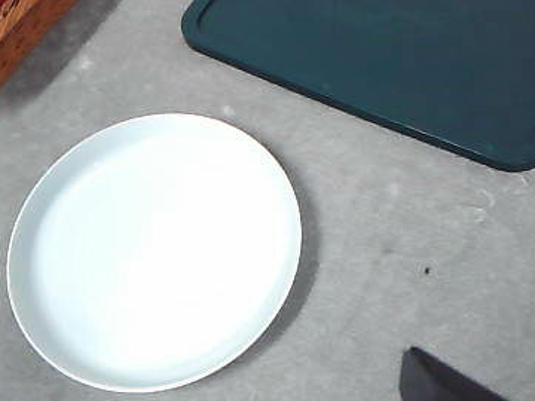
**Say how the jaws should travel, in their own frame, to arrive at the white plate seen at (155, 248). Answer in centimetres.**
left: 2.1 cm, down: 10.2 cm, forward: 27.9 cm

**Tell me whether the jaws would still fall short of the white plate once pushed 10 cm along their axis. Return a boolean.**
true

